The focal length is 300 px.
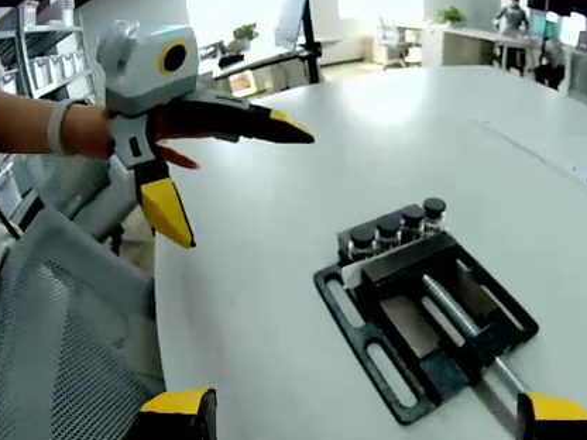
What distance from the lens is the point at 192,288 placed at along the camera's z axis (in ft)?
0.959

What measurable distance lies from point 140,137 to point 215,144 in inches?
15.88

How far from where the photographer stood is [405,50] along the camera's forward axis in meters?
3.850

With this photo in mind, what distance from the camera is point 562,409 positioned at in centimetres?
7.2

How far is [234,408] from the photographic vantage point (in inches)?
7.46

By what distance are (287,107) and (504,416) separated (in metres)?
0.686

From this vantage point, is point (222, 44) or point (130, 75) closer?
point (130, 75)

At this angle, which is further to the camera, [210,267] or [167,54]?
[210,267]

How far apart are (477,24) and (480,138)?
4.644 metres

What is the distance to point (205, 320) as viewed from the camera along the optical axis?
25.8 centimetres

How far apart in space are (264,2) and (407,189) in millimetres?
4450

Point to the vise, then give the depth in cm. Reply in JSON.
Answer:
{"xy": [373, 320], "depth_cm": 21.7}

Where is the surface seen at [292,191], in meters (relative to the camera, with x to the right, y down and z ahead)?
(-0.001, -0.037, 0.386)

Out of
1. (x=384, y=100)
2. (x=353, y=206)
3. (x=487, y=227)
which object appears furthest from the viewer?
(x=384, y=100)

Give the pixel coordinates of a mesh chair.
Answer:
(31,363)

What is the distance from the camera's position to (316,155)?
451 millimetres

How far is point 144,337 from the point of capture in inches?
10.44

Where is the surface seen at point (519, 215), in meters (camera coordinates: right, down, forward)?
(0.257, -0.012, 0.274)

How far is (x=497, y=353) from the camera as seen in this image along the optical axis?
13.5 cm
